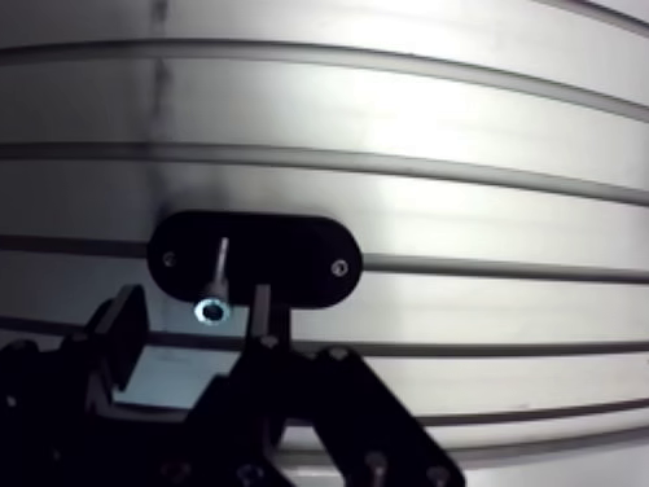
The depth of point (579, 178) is 24.8 cm.
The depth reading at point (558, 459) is 30.1 cm.
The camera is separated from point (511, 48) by 22.3 cm.
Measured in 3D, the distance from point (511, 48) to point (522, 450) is 25.4 cm.
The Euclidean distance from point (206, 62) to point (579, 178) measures 20.3 cm.
